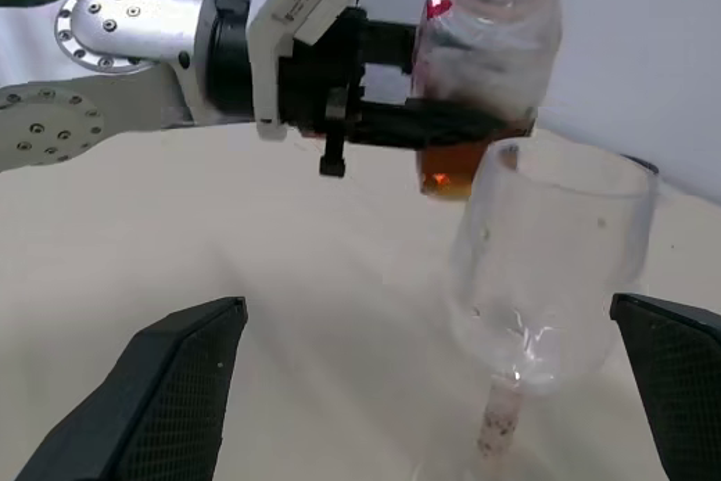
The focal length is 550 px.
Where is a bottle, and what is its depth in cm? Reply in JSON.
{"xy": [483, 61], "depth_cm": 25.3}
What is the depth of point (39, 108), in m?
0.256
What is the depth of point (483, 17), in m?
0.241
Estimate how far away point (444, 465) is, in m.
0.286
